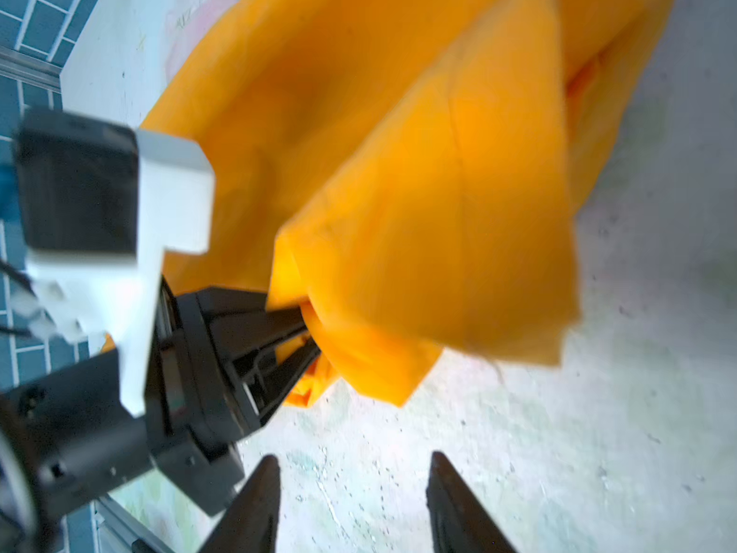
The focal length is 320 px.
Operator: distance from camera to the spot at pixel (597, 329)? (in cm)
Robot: 14.3 centimeters
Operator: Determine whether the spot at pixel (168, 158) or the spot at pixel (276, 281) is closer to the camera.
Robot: the spot at pixel (168, 158)
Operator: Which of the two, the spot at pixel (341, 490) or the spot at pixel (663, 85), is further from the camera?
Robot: the spot at pixel (341, 490)
